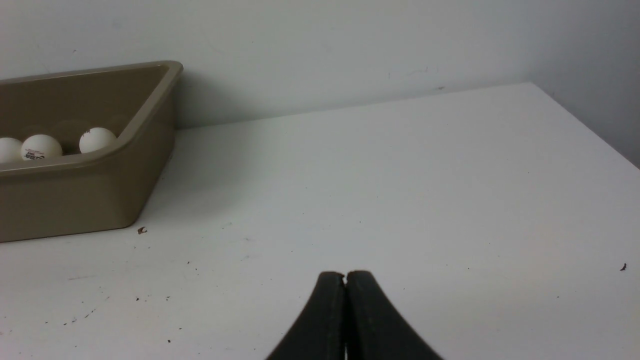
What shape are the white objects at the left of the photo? They are round, like balls.
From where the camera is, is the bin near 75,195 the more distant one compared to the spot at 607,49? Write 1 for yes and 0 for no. 0
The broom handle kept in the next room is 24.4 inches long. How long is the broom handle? 24.4 inches
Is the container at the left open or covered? Open at the top
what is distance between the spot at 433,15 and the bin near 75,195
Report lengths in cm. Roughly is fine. 42
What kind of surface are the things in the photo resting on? They are on a flat white surface with small dark specks and marks on it.
